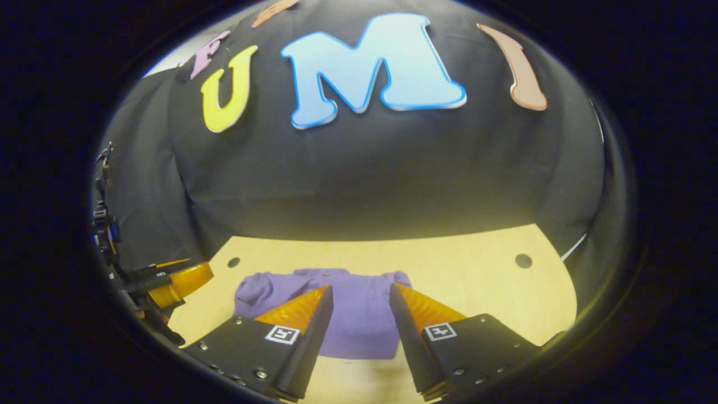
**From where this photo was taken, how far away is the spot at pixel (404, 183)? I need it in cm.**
about 23.1 cm

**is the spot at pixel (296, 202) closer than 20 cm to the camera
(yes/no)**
no

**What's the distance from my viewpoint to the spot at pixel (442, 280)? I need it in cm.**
about 18.2 cm

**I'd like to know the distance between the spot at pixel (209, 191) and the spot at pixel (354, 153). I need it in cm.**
about 37.0 cm

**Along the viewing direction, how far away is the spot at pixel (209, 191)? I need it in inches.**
about 12.5 in

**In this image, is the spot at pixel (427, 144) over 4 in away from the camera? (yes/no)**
yes

